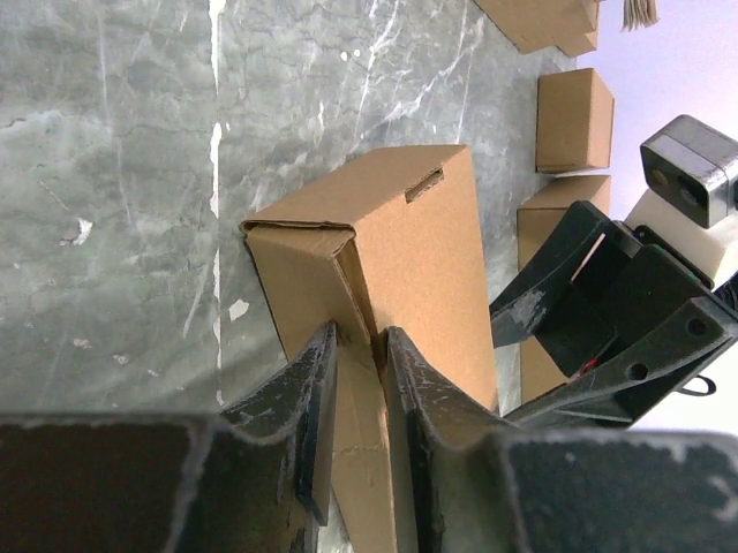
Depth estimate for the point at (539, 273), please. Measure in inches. 10.3 inches.
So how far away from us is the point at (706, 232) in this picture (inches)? 8.6 inches.
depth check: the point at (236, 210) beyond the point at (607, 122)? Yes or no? No.
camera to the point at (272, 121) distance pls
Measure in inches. 6.6 inches.
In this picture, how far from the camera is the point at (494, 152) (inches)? 14.5 inches.
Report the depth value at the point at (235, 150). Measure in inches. 6.1 inches.
